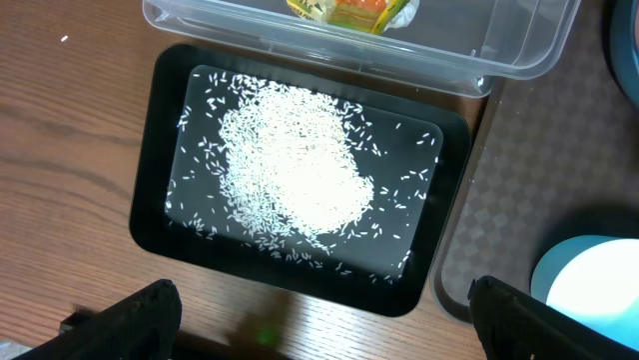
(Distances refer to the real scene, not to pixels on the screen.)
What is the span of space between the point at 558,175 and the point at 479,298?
0.903ft

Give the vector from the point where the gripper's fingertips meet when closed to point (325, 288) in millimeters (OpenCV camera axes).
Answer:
(5, 71, 218)

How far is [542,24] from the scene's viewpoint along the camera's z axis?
20.2 centimetres

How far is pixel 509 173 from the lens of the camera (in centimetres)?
30.2

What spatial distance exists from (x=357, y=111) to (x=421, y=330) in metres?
0.23

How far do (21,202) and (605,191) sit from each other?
58.5 centimetres

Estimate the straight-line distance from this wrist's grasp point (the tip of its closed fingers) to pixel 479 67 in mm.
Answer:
182

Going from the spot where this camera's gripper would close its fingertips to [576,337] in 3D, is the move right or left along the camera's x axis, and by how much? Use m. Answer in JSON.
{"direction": "right", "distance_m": 0.048}

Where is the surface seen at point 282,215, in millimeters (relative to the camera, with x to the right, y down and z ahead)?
(-39, 34, 319)

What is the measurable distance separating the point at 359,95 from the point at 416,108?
53 millimetres

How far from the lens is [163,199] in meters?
0.32

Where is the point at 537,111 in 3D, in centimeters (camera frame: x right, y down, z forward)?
(19.7, -6.3, 29.3)

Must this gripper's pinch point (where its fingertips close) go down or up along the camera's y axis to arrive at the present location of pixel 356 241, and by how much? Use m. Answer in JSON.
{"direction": "down", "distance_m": 0.026}

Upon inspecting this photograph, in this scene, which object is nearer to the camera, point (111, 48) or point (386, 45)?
point (386, 45)

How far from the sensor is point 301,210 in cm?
31.7

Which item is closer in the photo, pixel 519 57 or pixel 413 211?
pixel 519 57

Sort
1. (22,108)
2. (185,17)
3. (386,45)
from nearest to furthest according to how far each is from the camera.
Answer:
1. (386,45)
2. (185,17)
3. (22,108)

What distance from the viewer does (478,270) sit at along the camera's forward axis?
12.48 inches

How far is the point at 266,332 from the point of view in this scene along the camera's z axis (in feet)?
1.12

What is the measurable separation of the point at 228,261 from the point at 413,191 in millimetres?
193

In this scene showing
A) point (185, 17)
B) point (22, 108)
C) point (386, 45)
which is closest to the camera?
point (386, 45)

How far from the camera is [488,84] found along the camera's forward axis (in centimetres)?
28.7

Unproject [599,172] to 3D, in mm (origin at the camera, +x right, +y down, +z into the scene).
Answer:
(257, -7, 297)

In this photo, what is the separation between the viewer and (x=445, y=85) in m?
0.29

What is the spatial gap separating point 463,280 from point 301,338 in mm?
177

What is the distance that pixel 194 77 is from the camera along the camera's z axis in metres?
0.31

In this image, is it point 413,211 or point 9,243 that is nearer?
point 413,211
